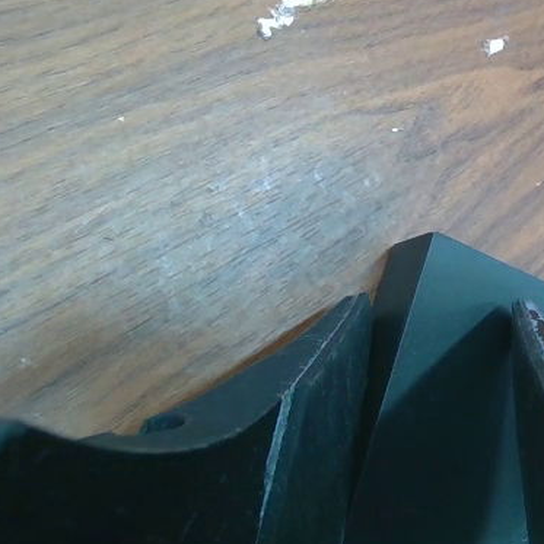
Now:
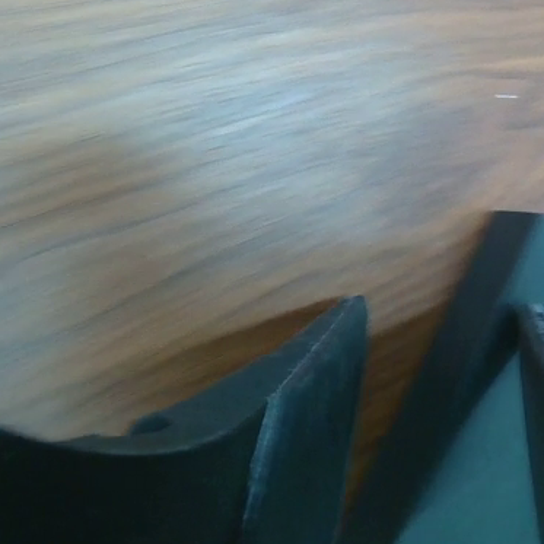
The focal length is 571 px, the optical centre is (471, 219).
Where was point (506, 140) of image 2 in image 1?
[405, 172]
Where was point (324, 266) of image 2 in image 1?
[224, 339]
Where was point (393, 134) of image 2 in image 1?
[276, 190]
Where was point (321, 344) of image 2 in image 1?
on the gripper
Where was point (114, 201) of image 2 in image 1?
out of view
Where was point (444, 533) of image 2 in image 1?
out of view
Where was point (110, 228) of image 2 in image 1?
out of view
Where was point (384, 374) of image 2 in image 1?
hidden
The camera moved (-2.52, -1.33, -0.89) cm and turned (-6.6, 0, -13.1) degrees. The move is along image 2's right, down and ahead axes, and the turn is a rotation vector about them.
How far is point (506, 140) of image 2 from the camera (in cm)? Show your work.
In image 1: (405, 172)
Lens distortion: small
Corrected for the turn = (405, 172) rotated by (6.6, 0, 13.1) degrees = (424, 91)
Shift in x = 424 - 506 = -82 px
Pixels from centre = 424 - 471 = -47 px
Depth = (focal length * move right - pixels from centre * move ahead) / shift = (571 * (-2.52) - (-47) * (-0.89)) / (-82) = (-1438.92 - 41.83) / (-82) = -1480.75 / (-82) = 18.1 cm
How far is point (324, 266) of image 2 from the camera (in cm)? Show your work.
In image 1: (224, 339)
Lens distortion: small
Corrected for the turn = (224, 339) rotated by (6.6, 0, 13.1) degrees = (214, 214)
Shift in x = 214 - 324 = -110 px
Pixels from centre = 214 - 471 = -257 px
Depth = (focal length * move right - pixels from centre * move ahead) / shift = (571 * (-2.52) - (-257) * (-0.89)) / (-110) = (-1438.92 - 228.73) / (-110) = -1667.65 / (-110) = 15.2 cm
